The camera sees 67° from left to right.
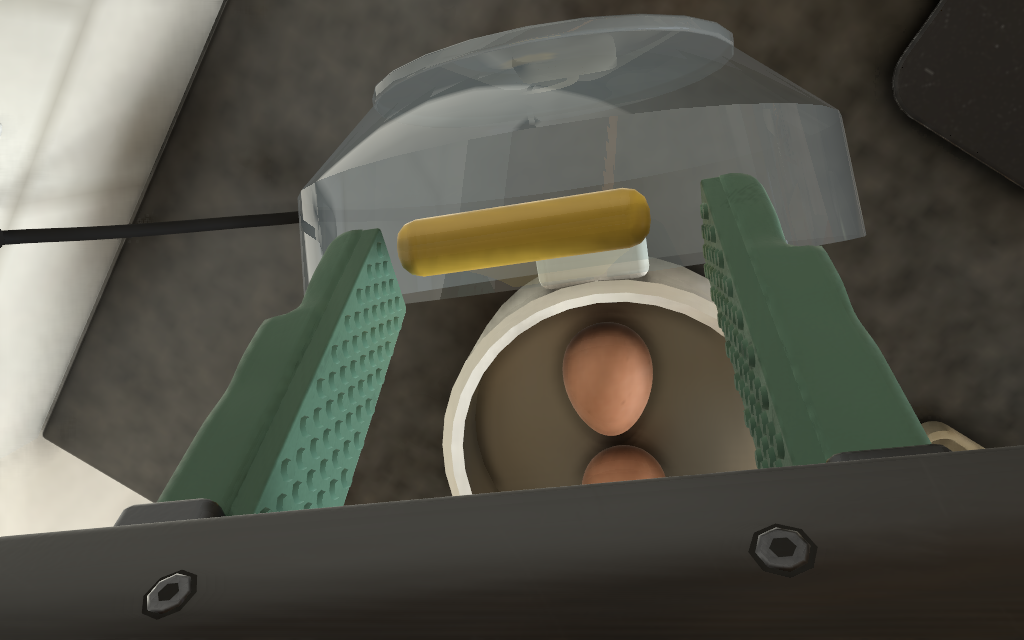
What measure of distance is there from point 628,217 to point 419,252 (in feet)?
0.116

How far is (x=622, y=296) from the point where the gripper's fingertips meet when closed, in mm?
195

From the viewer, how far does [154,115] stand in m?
0.407

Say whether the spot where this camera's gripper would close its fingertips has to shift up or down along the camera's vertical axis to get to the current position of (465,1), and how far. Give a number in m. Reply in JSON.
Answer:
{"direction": "up", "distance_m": 0.147}

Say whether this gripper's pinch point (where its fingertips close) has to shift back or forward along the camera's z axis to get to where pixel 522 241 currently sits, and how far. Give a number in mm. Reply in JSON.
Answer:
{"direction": "back", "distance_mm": 24}

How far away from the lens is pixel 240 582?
0.214 ft

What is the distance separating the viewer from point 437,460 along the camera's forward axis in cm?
46.1

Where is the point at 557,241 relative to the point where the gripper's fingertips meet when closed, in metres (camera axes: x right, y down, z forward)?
(0.001, 0.001, -0.024)

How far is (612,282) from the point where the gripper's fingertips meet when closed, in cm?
19.4

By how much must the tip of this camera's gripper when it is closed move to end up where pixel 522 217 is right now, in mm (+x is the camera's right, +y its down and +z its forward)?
(-4, -3, -24)

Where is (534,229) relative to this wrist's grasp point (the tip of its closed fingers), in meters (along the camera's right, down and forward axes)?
(-0.002, -0.001, -0.024)

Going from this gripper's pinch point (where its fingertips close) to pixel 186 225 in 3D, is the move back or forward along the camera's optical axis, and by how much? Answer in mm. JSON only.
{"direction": "forward", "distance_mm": 200}

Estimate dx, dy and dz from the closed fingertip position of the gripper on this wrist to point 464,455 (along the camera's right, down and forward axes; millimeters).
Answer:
(-29, 80, 224)

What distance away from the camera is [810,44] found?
37.6cm

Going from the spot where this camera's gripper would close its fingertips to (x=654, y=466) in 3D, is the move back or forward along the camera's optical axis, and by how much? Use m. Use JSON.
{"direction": "forward", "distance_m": 0.222}

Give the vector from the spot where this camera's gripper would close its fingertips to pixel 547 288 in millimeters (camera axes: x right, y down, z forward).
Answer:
(10, 0, 198)

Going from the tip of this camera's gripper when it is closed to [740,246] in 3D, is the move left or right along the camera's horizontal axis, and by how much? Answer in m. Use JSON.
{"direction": "right", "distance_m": 0.029}

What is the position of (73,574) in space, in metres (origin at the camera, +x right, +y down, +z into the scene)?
(-0.040, 0.023, 0.070)
